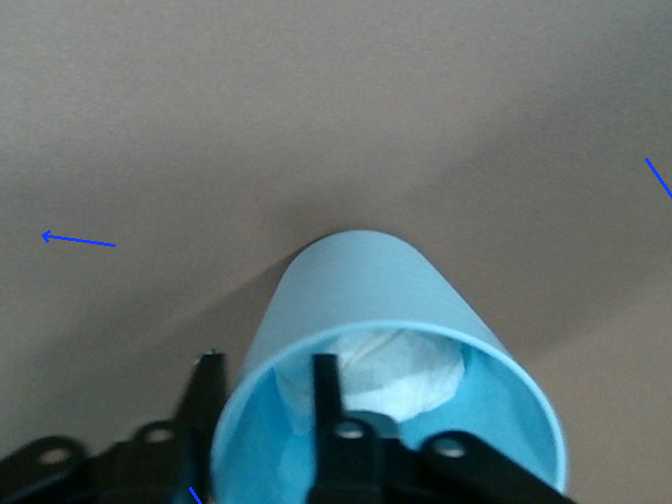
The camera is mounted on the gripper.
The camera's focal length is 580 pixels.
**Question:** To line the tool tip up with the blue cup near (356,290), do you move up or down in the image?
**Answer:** Should be up.

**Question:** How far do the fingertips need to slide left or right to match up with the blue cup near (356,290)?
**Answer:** Maybe 2 cm to the right.

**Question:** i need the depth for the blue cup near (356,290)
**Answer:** Approximately 14 cm.

